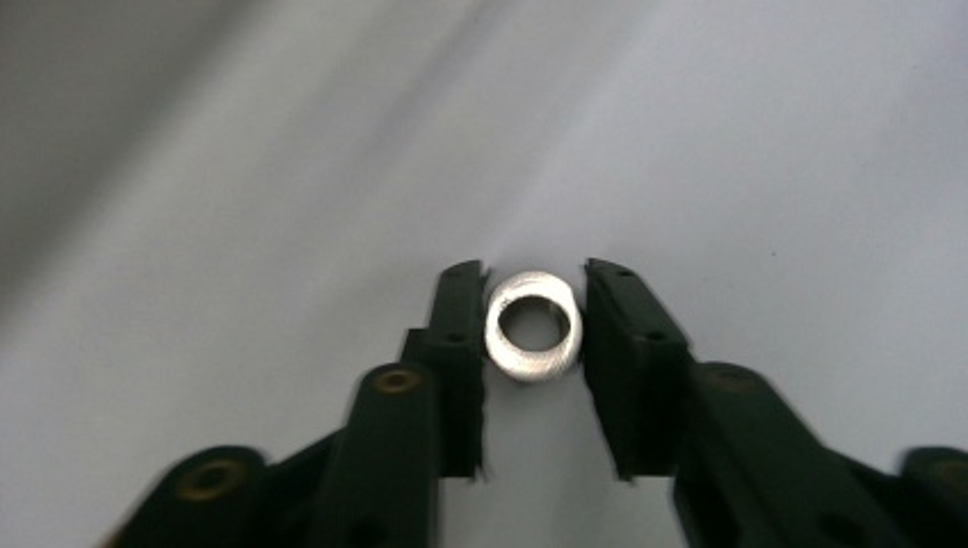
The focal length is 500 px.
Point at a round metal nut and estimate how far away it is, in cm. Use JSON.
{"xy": [533, 366], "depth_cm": 9.0}
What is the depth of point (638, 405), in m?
0.07
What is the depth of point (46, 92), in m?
0.12
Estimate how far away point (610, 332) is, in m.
0.08
